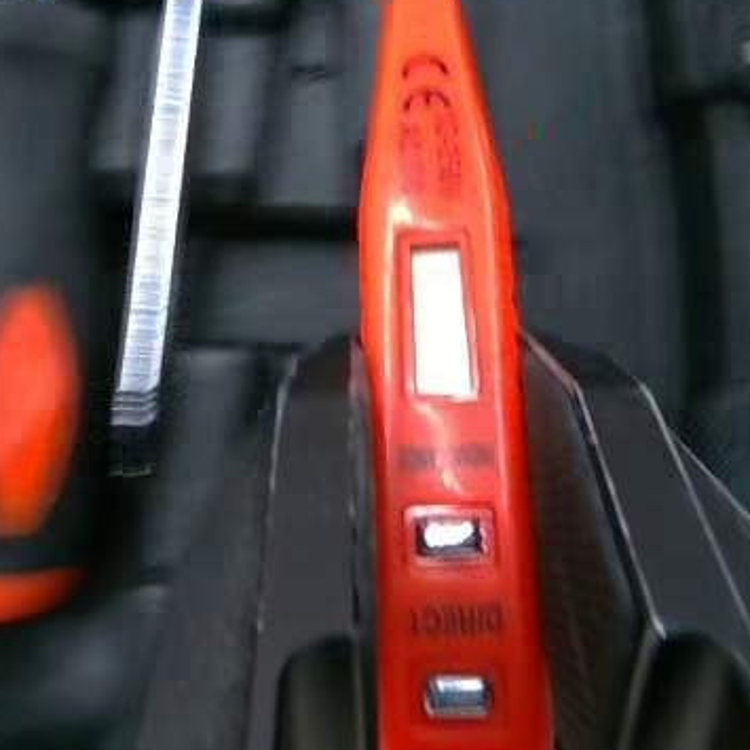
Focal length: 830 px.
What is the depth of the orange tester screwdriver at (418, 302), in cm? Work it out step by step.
True span ≈ 1.7 cm
Endpoints: (362, 305), (512, 299)
Span in pixels = √((512 - 362)² + (305 - 299)²) = 150 px
Distance from the camera = focal length · true span / span in pixels = 830 · 1.7 / 150 = 9.4 cm
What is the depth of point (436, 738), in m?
0.080
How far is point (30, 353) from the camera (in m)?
0.121
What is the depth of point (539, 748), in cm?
8.0
